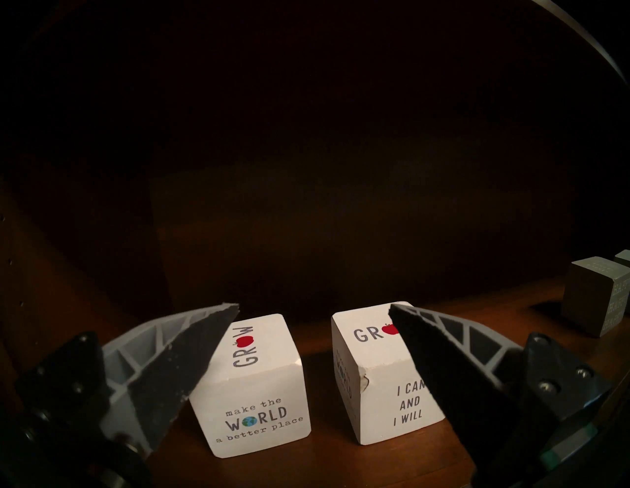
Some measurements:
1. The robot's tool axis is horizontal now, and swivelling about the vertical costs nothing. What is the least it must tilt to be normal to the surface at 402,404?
~1 deg.
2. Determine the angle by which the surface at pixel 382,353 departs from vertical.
~88 deg.
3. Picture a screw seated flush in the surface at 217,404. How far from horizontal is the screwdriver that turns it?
~0 deg.
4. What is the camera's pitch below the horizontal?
~12 deg.
